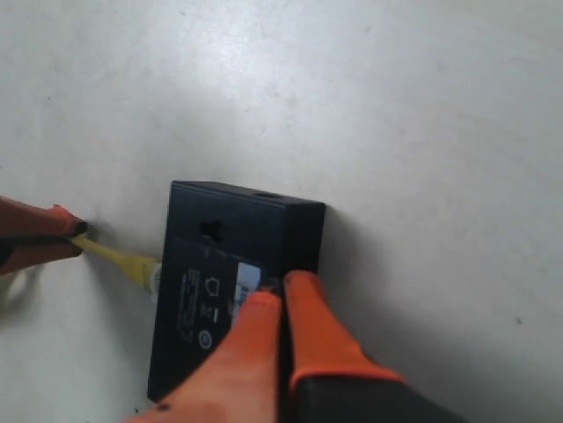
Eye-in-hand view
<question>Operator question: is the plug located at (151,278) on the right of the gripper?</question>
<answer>no</answer>
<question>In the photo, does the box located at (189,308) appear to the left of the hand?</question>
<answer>yes</answer>
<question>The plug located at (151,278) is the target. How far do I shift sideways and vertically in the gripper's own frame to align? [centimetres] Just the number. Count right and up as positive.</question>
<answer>[-5.3, -2.0]</answer>
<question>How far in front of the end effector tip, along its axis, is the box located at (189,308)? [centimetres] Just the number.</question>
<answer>1.7</answer>
